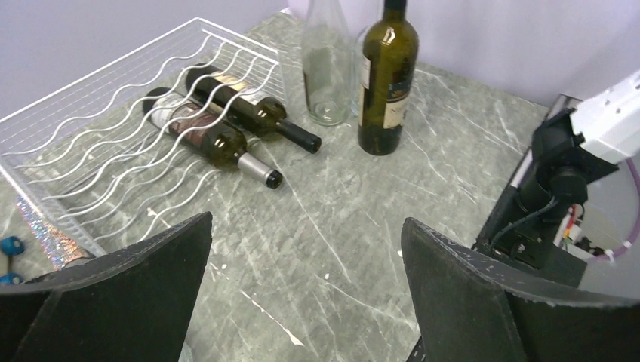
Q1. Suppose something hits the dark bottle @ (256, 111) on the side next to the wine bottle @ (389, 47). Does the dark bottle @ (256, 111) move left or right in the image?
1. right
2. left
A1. 2

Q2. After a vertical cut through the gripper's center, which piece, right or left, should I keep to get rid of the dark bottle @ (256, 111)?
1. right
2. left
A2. 1

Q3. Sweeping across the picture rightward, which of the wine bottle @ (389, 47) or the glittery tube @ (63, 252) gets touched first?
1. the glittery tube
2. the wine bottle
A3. 1

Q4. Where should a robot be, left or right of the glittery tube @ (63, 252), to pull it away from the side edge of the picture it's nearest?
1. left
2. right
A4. 2

